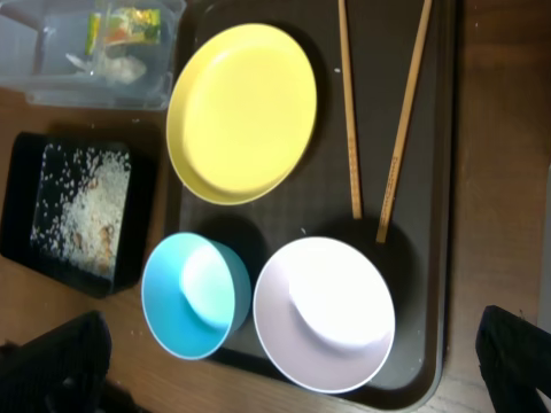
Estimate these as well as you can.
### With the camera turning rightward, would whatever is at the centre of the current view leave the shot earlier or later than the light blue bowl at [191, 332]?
later

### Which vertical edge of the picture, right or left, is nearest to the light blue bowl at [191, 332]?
left

